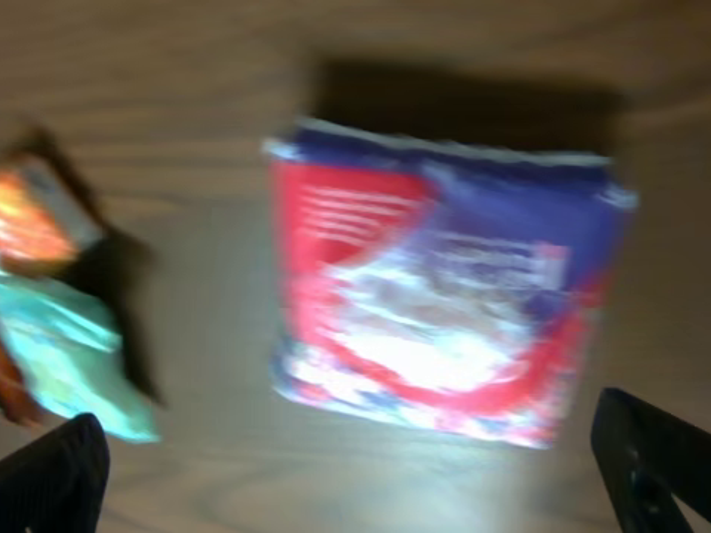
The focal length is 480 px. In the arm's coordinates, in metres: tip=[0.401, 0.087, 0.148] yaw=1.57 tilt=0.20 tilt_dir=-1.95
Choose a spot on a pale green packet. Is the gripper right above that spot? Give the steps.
Pale green packet: at (61, 338)
Where the gripper would land: (383, 267)
Gap right in the image ~ -0.163 m
Gap up in the image ~ -0.055 m
Image right, in the arm's axes = (cos(yaw), sin(yaw)) = (cos(1.57), sin(1.57)) = (0.001, 1.000)
Image up, in the arm's axes = (-sin(yaw), cos(yaw)) = (-1.000, 0.001)
Move = gap right * image right + gap up * image up = -0.163 * (0.001, 1.000) + (-0.055) * (-1.000, 0.001) = (0.055, -0.163) m
Target = tip + move = (0.401, 0.087) + (0.055, -0.163) = (0.456, -0.076) m
Length of the move = sqrt(0.055**2 + (-0.163)**2) = 0.172 m
Lined up (within 0.02 m)? 0.172 >= 0.02, so no
